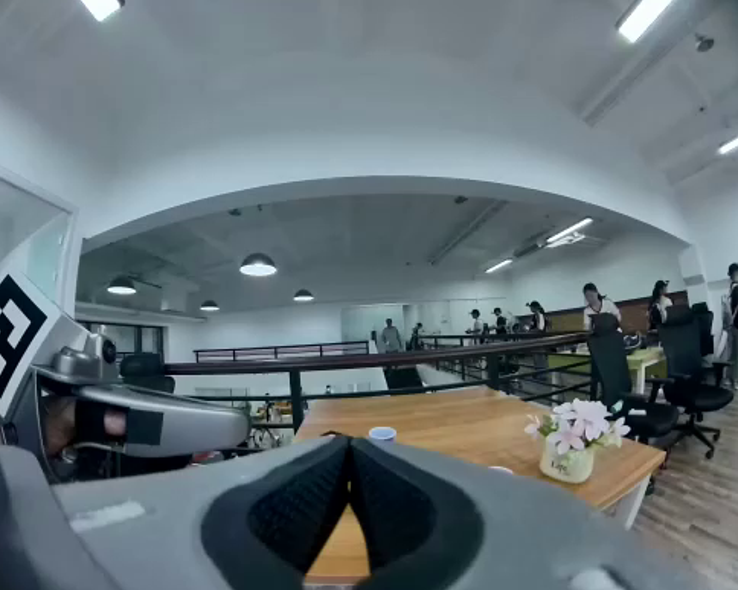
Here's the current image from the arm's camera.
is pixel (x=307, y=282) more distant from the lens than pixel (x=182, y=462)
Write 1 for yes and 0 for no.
1

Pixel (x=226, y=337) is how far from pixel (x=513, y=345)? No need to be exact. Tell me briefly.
5.4 meters or so.

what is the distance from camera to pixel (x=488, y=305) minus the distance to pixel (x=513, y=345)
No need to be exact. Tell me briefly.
4.0 meters.

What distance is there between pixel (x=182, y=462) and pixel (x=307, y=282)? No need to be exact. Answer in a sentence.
The distance is about 5.1 meters.

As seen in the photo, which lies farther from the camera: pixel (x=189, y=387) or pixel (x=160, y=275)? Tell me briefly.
Farther: pixel (x=189, y=387)

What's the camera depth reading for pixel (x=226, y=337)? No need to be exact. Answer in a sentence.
It's about 4.7 meters away.

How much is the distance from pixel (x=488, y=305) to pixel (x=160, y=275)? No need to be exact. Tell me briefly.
Around 7.9 meters, point to point.

